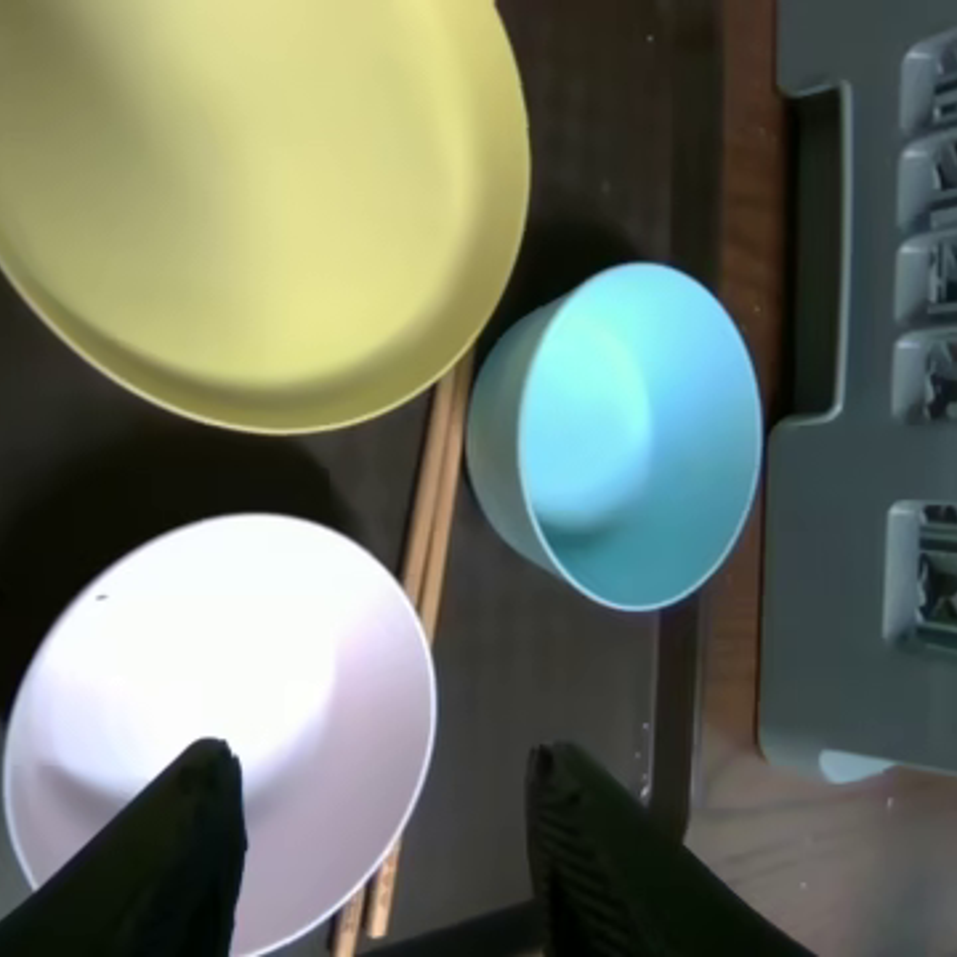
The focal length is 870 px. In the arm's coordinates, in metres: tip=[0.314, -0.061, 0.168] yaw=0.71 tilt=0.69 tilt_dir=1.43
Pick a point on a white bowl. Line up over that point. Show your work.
White bowl: at (229, 719)
Where the gripper would land: (85, 606)
Error right in the picture ≈ 0.054 m
Error up in the picture ≈ -0.046 m
Picture right, in the arm's axes = (cos(yaw), sin(yaw)) = (cos(0.71), sin(0.71)) = (0.758, 0.652)
Picture up, in the arm's axes = (-sin(yaw), cos(yaw)) = (-0.652, 0.758)
Move = error right · picture right + error up · picture up = 0.054 · (0.758, 0.652) + (-0.046) · (-0.652, 0.758) = (0.071, 0.000) m
New position = tip + move = (0.314, -0.061) + (0.071, 0.000) = (0.385, -0.061) m
Length of the move = √(0.071² + 0.000²) = 0.071 m
Lined up to begin with (within 0.02 m)? 0.071 ≥ 0.02, so no
